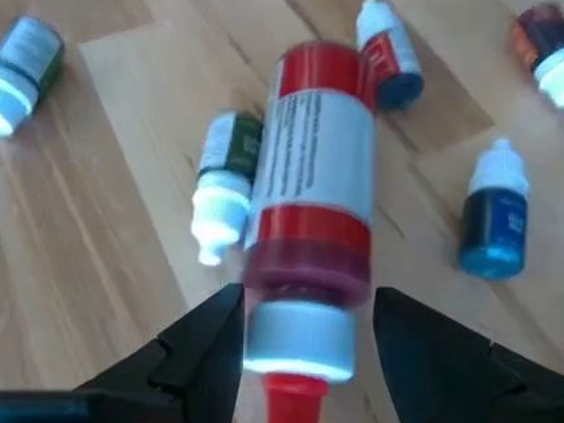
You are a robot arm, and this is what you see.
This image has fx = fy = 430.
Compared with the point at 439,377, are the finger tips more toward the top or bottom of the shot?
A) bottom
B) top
B

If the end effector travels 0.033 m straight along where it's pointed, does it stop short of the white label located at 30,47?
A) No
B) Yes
B

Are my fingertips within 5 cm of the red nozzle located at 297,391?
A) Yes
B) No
A

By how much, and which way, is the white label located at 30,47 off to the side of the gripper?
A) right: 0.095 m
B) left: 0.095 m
B

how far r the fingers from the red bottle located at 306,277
0.014 m

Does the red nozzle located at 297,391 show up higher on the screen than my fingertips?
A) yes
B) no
B

